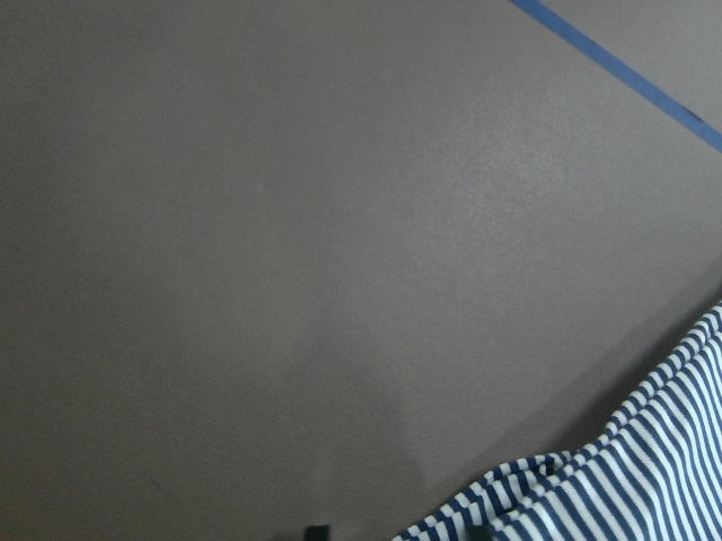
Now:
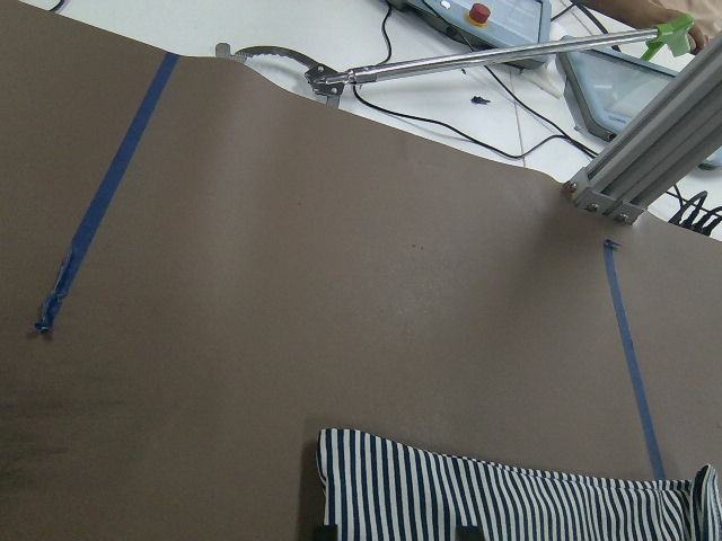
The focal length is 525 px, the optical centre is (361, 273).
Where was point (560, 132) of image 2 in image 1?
out of view
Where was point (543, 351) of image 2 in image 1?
out of view
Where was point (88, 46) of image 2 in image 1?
out of view
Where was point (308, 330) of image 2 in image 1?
out of view
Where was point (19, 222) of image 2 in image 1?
out of view
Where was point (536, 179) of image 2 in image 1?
out of view
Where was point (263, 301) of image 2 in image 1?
out of view
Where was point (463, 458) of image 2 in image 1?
out of view
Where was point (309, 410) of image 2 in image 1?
out of view
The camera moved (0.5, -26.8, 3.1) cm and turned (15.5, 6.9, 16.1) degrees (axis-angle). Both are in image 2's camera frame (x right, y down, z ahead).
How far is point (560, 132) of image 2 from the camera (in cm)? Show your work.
Same point in image 1: out of view, so can't triangulate
Depth by eye ≈ 75.5 cm
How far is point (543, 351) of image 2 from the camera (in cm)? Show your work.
Same point in image 1: out of view, so can't triangulate
Depth by eye ≈ 38.3 cm
